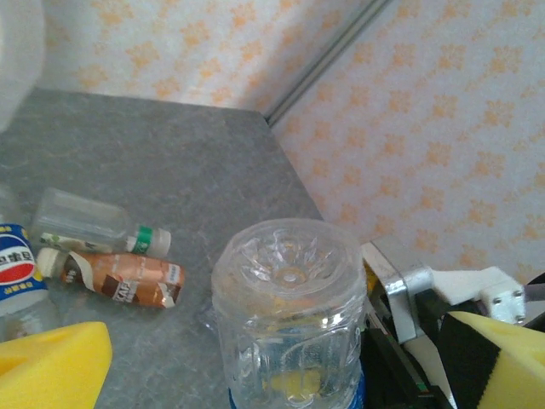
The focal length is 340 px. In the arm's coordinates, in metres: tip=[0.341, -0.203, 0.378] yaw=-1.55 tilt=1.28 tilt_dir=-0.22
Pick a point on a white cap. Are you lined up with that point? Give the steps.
White cap: pixel (46, 259)
Where the gripper would land if it went straight down: below the image
Gap right in the image ≈ -0.063 m
Gap up in the image ≈ 0.166 m
Image right, in the arm's axes = (cos(yaw), sin(yaw)) = (cos(-1.55), sin(-1.55)) = (0.021, -1.000)
Image up, in the arm's axes = (-sin(yaw), cos(yaw)) = (1.000, 0.021)
Move = gap right × image right + gap up × image up = -0.063 × (0.021, -1.000) + 0.166 × (1.000, 0.021) = (0.165, 0.066) m
New position = tip + move = (0.341, -0.203) + (0.165, 0.066) = (0.506, -0.137) m
Distance to move = √(0.165² + 0.066²) = 0.178 m
Lined up (within 0.02 m)? 0.178 ≥ 0.02, so no
